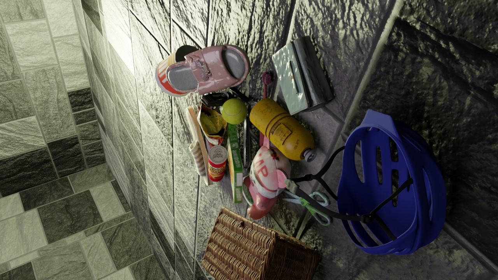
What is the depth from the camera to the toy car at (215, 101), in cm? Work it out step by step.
Edge pixels: (202, 103), (234, 96)
Actual size across the line of sight ≈ 8.5 cm
Size in the image = √((234 − 202)² + (103 − 96)²) = 33 px
Focal length ≈ 360 px
Depth = focal length × actual size ÷ size in the image = 360 × 8.5 ÷ 33 = 92.7 cm
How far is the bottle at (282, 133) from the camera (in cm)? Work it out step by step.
Edge pixels: (254, 105), (314, 158)
Actual size across the line of sight ≈ 16.6 cm
Size in the image = √((314 − 254)² + (158 − 105)²) = 80 px
Depth = focal length × actual size ÷ size in the image = 360 × 16.6 ÷ 80 = 74.7 cm
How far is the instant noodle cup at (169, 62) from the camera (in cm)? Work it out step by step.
Edge pixels: (184, 45), (172, 96)
Actual size across the line of sight ≈ 15.2 cm
Size in the image = √((184 − 172)² + (96 − 45)²) = 52 px
Depth = focal length × actual size ÷ size in the image = 360 × 15.2 ÷ 52 = 105.2 cm
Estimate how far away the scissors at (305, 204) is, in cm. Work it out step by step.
Edge pixels: (284, 190), (332, 221)
Actual size across the line of sight ≈ 13.0 cm
Size in the image = √((332 − 284)² + (221 − 190)²) = 57 px
Depth = focal length × actual size ÷ size in the image = 360 × 13.0 ÷ 57 = 82.1 cm
